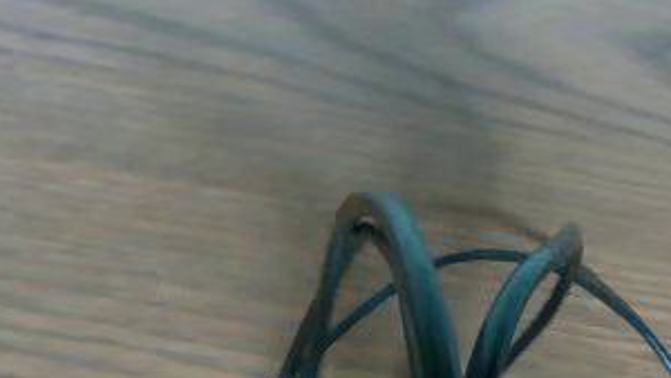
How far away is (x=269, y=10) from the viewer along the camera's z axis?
14.27 inches

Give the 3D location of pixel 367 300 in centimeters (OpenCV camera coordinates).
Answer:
(1.4, 4.7, 30.3)

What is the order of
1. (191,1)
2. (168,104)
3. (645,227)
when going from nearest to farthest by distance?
(645,227)
(168,104)
(191,1)

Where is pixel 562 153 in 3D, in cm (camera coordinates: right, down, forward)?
(10.7, -1.7, 33.4)

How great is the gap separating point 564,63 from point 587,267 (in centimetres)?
10.6

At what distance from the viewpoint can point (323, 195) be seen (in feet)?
1.059

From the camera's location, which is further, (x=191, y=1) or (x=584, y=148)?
(x=191, y=1)

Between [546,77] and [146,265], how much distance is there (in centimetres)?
20.3

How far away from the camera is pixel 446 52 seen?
356 mm

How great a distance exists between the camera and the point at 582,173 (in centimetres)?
33.0

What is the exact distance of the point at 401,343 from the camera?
0.295 metres

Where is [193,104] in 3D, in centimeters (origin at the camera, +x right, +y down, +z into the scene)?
(-6.1, -3.6, 34.1)

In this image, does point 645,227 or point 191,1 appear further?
point 191,1

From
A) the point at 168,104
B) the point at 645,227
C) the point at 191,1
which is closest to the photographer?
the point at 645,227

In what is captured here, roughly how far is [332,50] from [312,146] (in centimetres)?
5.2

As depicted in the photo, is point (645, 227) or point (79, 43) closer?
point (645, 227)

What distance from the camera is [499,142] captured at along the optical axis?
336 mm

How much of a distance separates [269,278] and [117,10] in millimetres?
147

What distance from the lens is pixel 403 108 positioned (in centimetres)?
34.2

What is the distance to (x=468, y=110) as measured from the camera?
1.122 ft

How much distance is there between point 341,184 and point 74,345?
12.5 cm

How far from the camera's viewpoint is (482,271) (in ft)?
1.012

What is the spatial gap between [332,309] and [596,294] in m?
0.115
